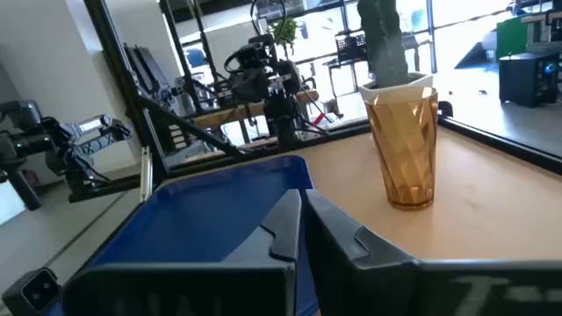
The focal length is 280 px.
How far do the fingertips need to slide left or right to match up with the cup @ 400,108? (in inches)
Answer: My estimate is 5.8 inches right.
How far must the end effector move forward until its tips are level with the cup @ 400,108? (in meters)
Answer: Still 0.275 meters.
